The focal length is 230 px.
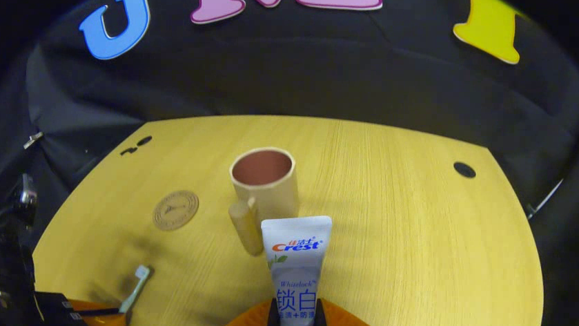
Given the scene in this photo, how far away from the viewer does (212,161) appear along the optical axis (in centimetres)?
46.5

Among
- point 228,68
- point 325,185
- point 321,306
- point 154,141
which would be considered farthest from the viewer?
point 154,141

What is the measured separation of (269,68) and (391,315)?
1.775 ft

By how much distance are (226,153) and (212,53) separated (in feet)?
0.899

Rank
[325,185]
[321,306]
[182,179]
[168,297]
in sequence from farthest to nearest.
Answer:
[182,179] → [325,185] → [168,297] → [321,306]

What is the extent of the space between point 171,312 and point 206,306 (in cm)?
5.5

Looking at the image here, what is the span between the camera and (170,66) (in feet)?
1.553

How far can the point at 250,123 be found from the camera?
0.599m

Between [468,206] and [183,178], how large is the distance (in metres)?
0.553

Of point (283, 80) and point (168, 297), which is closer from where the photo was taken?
point (168, 297)

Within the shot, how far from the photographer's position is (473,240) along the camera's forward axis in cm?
23.4

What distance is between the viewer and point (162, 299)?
0.688 ft

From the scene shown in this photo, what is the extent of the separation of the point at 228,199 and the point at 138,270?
205mm

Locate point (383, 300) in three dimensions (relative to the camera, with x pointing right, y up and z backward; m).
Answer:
(0.109, -0.173, -0.191)

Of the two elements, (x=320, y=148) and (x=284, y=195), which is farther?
(x=320, y=148)

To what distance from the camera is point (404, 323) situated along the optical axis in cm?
16.0

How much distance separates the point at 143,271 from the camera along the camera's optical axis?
24.3cm

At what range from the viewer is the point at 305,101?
527 mm

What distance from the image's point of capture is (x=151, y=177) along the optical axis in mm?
445

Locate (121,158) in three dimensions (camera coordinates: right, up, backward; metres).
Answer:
(-0.525, 0.046, -0.557)

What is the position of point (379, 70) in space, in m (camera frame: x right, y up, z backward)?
(0.181, 0.226, -0.401)

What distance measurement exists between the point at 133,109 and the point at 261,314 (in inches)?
32.48

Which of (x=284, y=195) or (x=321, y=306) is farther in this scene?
(x=284, y=195)
